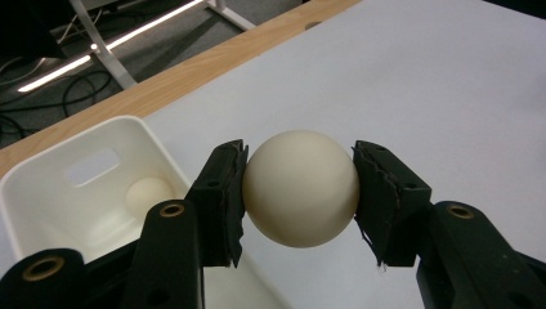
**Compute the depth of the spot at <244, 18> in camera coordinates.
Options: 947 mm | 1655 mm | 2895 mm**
1655 mm

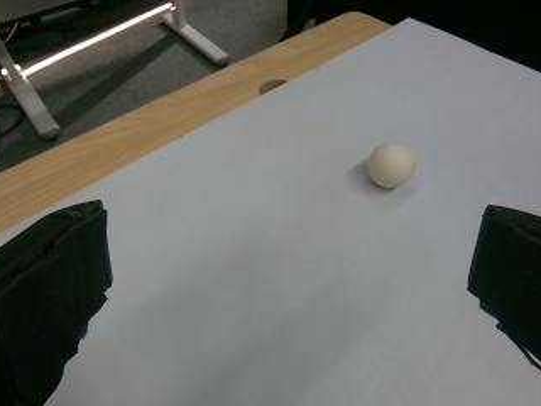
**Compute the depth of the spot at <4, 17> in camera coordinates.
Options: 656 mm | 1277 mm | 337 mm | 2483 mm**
1277 mm

